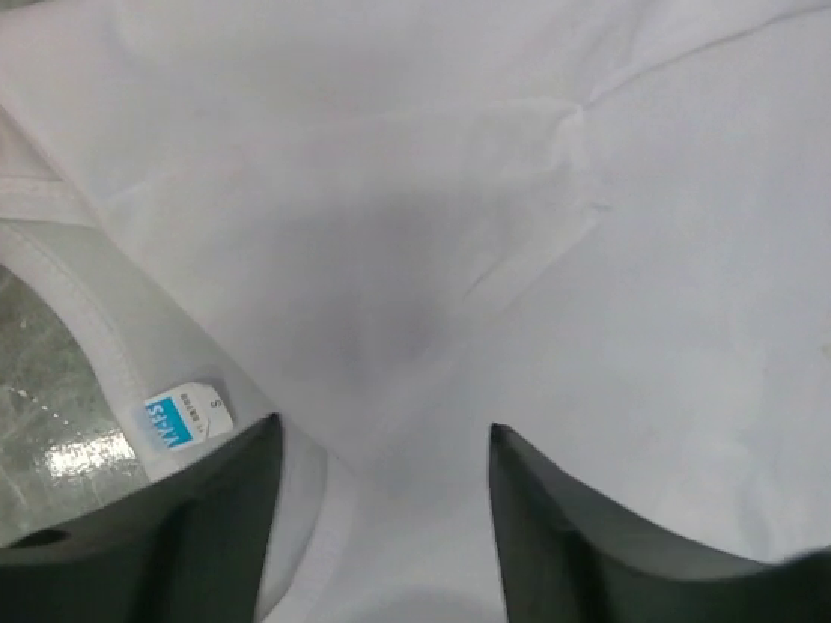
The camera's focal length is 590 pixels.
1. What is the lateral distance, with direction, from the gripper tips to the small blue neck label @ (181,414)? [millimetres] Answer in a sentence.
The horizontal offset in the image from the tool tip to the small blue neck label @ (181,414) is 84mm left.
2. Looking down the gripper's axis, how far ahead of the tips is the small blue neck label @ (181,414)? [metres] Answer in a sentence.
The forward distance from the fingertips along the approach axis to the small blue neck label @ (181,414) is 0.049m.
